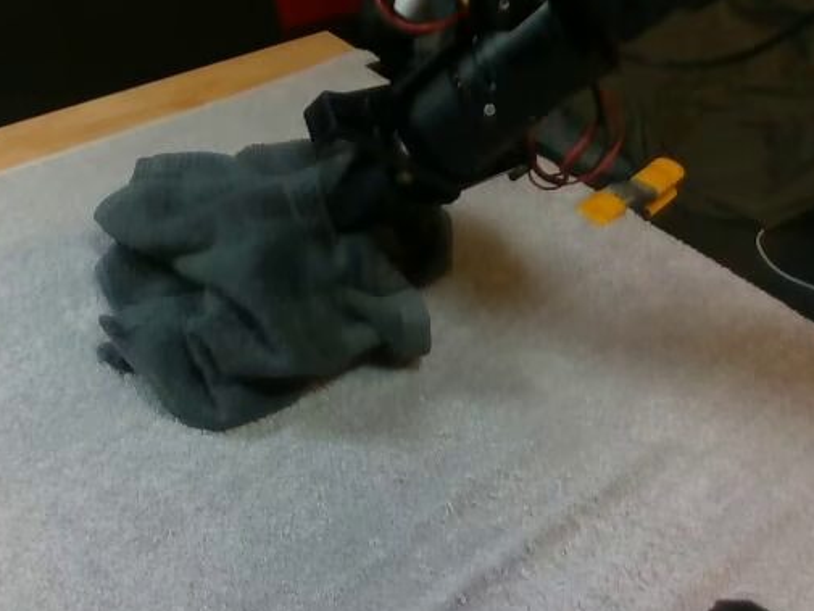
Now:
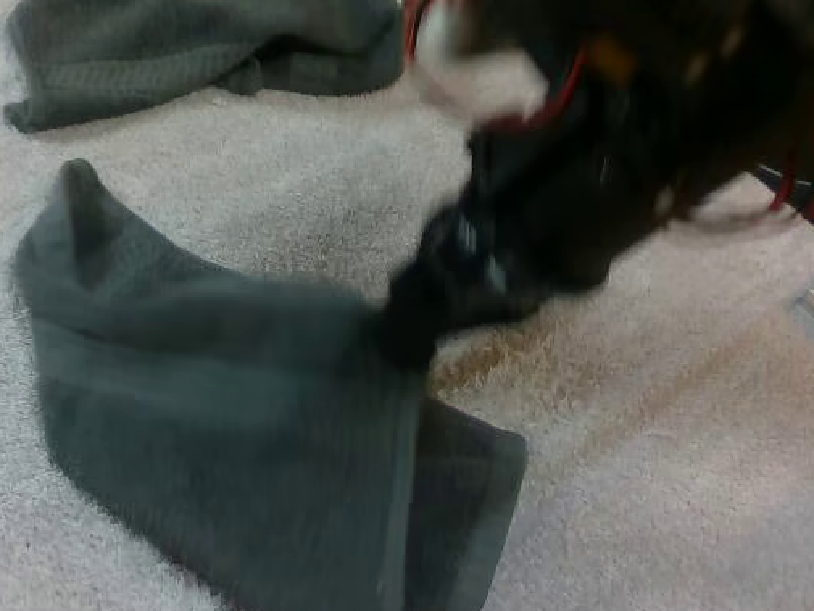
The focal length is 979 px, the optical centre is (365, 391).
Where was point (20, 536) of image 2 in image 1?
out of view
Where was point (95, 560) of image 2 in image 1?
out of view
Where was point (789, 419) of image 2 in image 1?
out of view
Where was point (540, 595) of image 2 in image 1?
out of view
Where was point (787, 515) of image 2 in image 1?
out of view
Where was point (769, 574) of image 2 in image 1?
out of view
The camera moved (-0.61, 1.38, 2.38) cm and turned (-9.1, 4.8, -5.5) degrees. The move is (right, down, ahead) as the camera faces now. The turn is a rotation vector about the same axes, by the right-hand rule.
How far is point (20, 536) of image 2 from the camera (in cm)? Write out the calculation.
Same point in image 1: out of view, so can't triangulate
Depth ≈ 33.5 cm
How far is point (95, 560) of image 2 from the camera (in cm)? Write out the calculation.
Same point in image 1: out of view, so can't triangulate
Depth ≈ 33.9 cm
